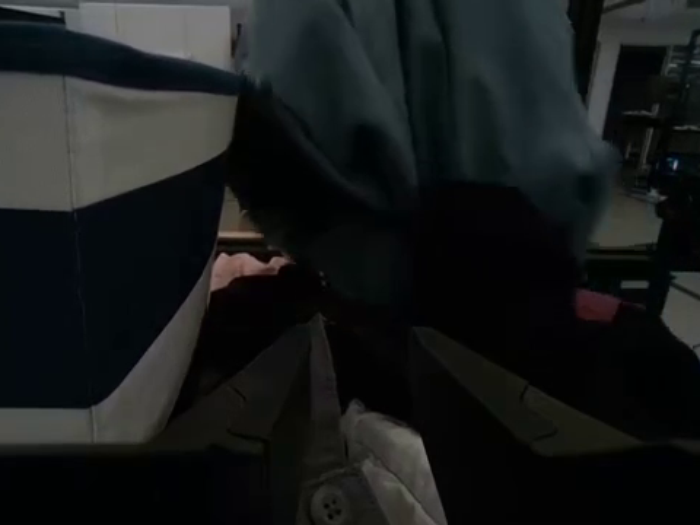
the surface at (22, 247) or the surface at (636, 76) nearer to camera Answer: surface at (22, 247)
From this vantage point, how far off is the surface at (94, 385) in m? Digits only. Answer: 0.141
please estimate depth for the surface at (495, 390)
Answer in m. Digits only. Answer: 0.075
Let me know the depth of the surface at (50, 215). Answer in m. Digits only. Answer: 0.118
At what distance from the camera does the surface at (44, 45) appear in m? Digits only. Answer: 0.102
